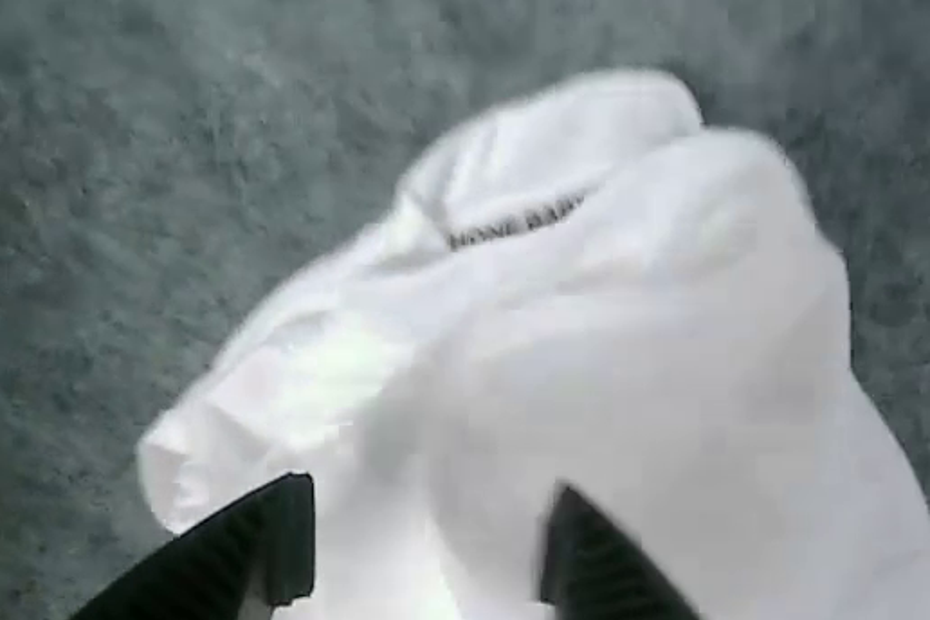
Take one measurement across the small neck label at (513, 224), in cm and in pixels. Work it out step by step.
True size ~ 2.4 cm
Edges: (449, 246), (581, 203)
Size in the image = sqrt((581 - 449)**2 + (246 - 203)**2) = 139 px
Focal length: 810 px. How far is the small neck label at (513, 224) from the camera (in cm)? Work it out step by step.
Distance from the camera = focal length * true size / size in the image = 810 * 2.4 / 139 = 14.0 cm
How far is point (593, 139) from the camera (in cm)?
13.9
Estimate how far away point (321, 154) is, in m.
0.148
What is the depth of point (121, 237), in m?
0.156
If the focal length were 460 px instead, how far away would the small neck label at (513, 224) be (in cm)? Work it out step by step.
Distance from the camera = focal length * true size / size in the image = 460 * 2.4 / 139 = 7.9 cm
